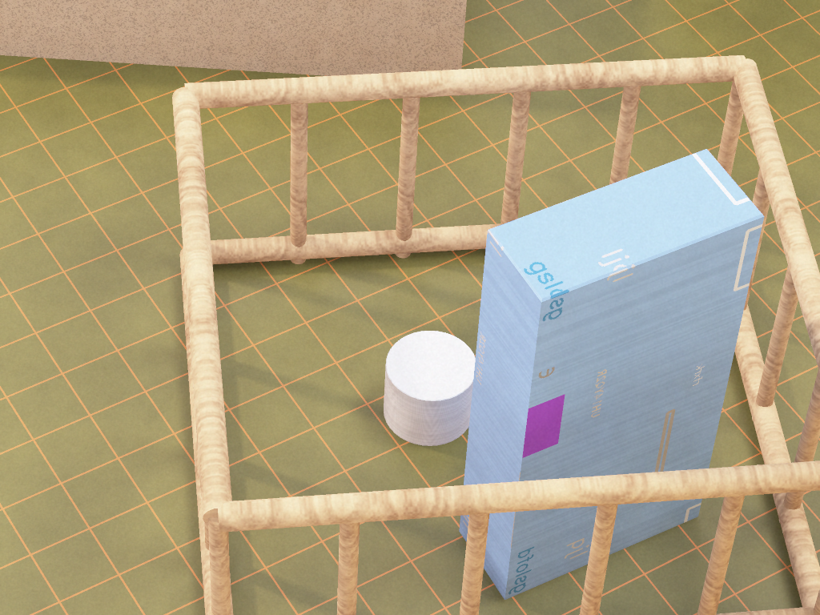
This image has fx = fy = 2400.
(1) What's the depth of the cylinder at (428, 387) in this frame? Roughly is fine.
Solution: 40 in
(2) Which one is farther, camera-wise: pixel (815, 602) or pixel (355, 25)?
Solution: Pixel (355, 25)
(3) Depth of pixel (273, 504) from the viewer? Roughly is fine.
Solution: 34 in
